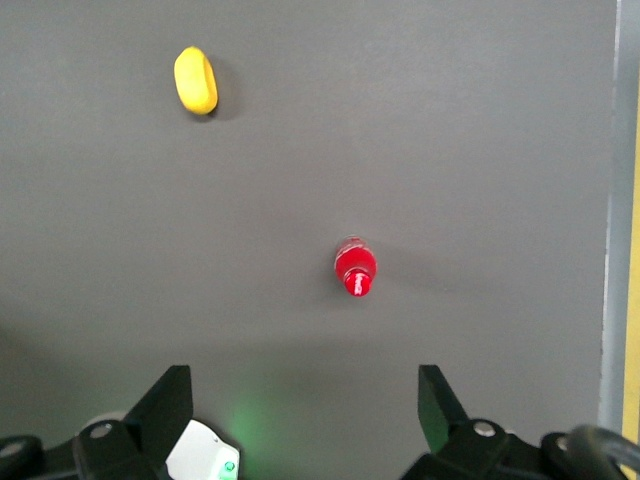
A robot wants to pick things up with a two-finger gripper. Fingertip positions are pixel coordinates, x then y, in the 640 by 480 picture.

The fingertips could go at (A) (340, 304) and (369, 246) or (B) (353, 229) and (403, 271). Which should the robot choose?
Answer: A

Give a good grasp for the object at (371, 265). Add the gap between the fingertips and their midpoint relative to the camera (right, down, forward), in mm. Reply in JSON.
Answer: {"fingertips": [[331, 277], [381, 263]], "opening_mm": 57, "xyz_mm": [35, 33, 426]}

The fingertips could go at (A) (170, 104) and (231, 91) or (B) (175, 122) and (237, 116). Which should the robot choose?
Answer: A

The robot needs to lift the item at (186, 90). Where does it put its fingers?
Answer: [[199, 116], [206, 49]]

